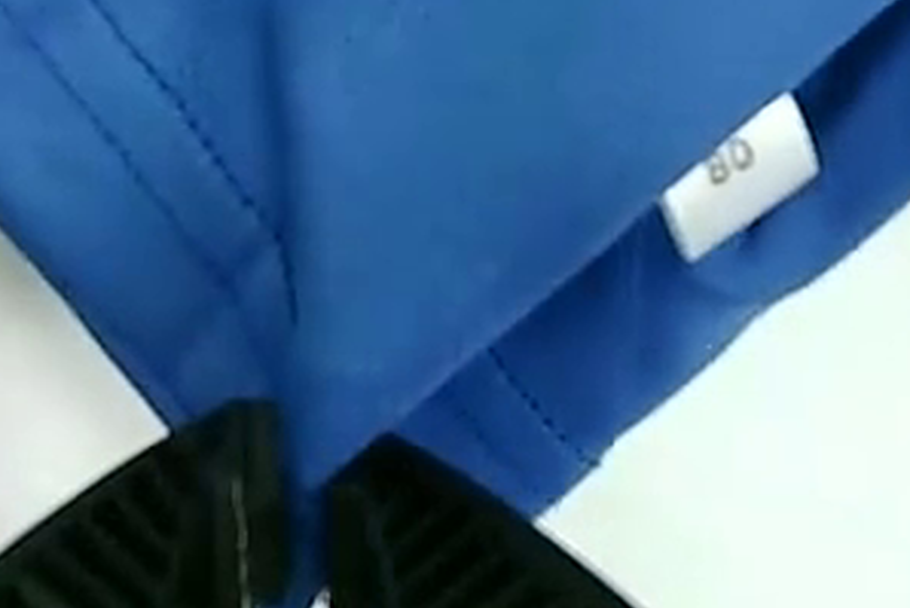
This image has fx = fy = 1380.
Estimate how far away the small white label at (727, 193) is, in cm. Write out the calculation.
Real size ≈ 1.8 cm
Edge pixels: (675, 237), (807, 127)
Size in the image = √((807 − 675)² + (237 − 127)²) = 172 px
Distance = focal length × real size ÷ size in the image = 1380 × 1.8 ÷ 172 = 14.4 cm
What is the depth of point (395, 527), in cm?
11.5
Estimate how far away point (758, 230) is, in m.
0.154
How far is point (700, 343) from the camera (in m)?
0.160
